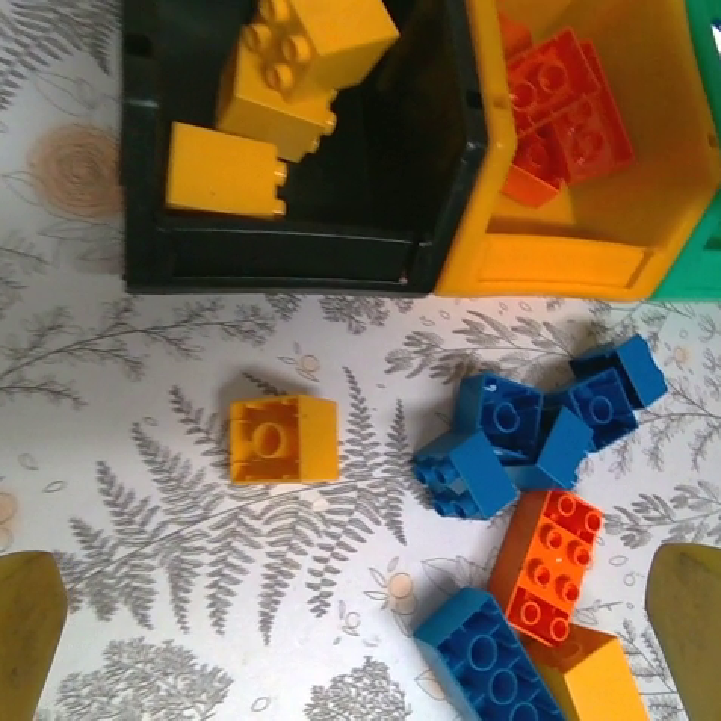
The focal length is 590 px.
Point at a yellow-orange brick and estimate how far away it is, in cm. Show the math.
Pixel: (603, 683)
Edges: (551, 691), (628, 663)
Size in the image = sqrt((628 - 551)^2 + (691 - 663)^2) = 82 px
Real size ≈ 3.5 cm
Distance from the camera = focal length * real size / size in the image = 590 * 3.5 / 82 = 25.2 cm
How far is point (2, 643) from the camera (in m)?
0.079
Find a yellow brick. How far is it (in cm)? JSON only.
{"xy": [283, 439], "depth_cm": 21.4}
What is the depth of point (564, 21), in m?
0.317
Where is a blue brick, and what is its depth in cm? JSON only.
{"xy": [490, 661], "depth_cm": 22.8}
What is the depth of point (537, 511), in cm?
25.7
